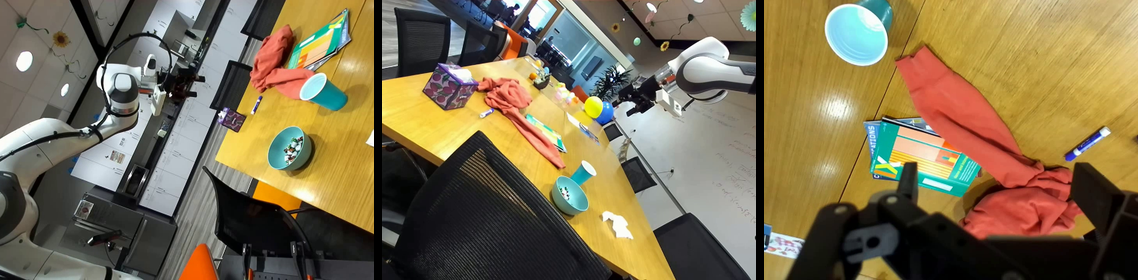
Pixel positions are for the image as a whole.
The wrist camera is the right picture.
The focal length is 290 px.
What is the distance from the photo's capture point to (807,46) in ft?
1.861

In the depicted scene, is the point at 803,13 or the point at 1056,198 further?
the point at 1056,198

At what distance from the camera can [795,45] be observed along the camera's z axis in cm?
56.6

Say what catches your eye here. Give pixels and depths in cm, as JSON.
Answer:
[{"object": "blue-and-white marker", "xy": [1088, 144], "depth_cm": 69.4}, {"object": "patterned sheet", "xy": [784, 246], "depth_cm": 115.4}, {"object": "teal cup", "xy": [858, 34], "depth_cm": 47.4}, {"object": "green booklet", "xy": [922, 160], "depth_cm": 74.9}]

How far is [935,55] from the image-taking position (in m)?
0.573

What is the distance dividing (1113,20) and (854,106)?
1.794ft

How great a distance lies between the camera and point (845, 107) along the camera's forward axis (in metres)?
0.665

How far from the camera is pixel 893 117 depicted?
67.8 centimetres

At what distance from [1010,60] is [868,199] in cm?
61.0

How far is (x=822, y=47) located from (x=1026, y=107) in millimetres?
448

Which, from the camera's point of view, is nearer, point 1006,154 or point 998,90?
point 998,90

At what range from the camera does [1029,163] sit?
0.747 metres

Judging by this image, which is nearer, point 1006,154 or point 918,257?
point 918,257

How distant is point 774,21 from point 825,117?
0.231 metres

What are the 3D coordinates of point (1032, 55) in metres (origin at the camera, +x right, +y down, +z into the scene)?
(0.157, -0.166, 0.563)

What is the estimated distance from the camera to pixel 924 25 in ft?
1.751

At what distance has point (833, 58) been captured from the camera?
0.584m

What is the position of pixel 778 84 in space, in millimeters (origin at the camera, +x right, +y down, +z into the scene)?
(-388, -126, 631)
